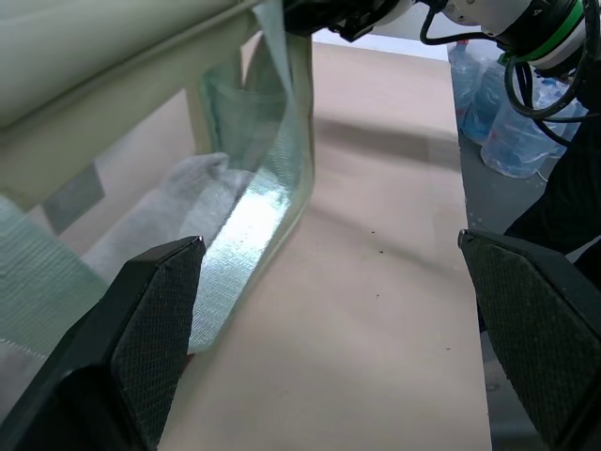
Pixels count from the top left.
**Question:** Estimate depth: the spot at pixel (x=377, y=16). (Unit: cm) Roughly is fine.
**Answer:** 24 cm

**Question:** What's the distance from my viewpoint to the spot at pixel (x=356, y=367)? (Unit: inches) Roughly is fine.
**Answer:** 8 in

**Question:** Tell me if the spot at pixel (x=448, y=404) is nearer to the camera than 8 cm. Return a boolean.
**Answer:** False

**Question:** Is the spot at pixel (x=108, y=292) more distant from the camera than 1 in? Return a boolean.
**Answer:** True

